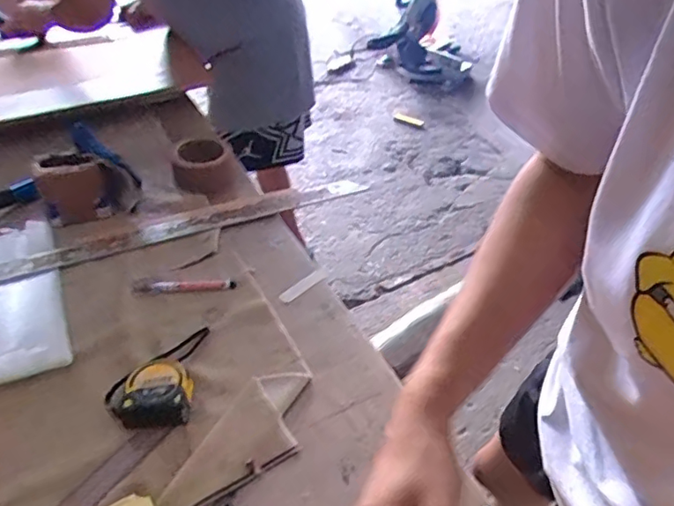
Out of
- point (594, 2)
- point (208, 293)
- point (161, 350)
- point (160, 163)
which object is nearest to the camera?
point (594, 2)

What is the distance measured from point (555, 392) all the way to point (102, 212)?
680 millimetres

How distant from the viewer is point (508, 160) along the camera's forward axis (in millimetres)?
2437

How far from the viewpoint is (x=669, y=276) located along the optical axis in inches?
10.23

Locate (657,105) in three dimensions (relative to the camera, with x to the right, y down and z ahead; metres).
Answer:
(0.148, -0.068, 0.248)

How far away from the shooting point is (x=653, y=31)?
0.794 feet

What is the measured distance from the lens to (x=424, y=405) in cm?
36.0

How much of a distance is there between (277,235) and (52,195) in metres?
0.33

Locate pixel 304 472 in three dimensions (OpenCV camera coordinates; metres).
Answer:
(-0.033, 0.221, 0.555)

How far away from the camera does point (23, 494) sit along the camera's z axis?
0.53 meters

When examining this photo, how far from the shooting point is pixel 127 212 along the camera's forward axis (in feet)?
2.73

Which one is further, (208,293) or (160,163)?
(160,163)

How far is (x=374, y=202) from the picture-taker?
2193mm

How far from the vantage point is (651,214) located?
0.864ft

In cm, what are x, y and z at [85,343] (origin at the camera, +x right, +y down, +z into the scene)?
(-29.7, 10.7, 66.3)

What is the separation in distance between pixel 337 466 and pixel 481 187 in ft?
6.21

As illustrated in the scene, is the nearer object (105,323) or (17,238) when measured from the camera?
(105,323)

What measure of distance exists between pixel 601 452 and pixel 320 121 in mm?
2435

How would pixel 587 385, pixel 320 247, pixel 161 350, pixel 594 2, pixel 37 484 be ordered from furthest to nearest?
1. pixel 320 247
2. pixel 161 350
3. pixel 37 484
4. pixel 587 385
5. pixel 594 2

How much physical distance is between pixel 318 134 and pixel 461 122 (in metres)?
0.71

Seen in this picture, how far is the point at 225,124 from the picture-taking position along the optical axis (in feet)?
4.22

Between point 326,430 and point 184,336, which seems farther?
point 184,336

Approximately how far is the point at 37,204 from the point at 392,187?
64.69 inches
